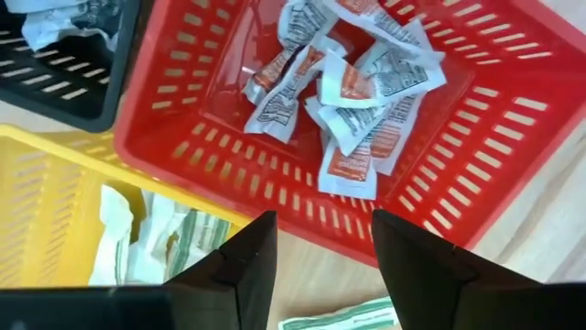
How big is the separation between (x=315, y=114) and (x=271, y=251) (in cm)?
7.8

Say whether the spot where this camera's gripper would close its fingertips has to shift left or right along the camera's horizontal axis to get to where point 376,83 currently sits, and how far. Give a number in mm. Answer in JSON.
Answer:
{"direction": "right", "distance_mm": 28}

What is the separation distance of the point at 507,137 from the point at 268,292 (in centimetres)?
12.0

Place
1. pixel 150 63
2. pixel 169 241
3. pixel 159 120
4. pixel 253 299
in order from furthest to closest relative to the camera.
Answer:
pixel 169 241
pixel 159 120
pixel 150 63
pixel 253 299

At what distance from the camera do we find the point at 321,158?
0.543 feet

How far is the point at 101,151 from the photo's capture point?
114mm

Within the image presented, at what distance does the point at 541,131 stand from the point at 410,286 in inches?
3.59

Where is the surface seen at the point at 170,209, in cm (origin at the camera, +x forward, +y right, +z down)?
(16.4, -6.9, 2.3)

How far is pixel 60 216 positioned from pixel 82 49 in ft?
0.29

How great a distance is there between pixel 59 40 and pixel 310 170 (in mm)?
133

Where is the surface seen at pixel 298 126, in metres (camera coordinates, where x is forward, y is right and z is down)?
(0.159, 0.002, -0.022)

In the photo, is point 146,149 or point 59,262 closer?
point 146,149

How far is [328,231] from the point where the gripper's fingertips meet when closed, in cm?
2.3

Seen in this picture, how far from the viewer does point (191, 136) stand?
0.14m

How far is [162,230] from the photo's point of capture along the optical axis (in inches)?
6.63

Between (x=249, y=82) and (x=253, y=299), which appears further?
(x=249, y=82)

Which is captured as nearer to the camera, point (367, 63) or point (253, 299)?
point (253, 299)

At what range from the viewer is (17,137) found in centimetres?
10.2

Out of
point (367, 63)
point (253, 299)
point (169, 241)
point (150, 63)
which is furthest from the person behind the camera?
point (169, 241)

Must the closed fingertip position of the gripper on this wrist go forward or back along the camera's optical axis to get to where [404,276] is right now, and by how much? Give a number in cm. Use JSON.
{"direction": "back", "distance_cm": 2.9}

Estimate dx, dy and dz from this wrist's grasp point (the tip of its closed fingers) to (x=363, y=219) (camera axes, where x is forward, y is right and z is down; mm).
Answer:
(42, 24, 7)

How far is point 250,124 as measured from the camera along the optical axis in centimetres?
15.4

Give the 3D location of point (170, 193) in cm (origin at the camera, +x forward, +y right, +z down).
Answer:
(11.4, -4.8, 1.0)

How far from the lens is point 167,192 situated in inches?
4.46

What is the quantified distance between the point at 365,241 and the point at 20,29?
0.18 metres

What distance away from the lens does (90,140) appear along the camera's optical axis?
0.12m

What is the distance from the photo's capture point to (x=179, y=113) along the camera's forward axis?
0.445 ft
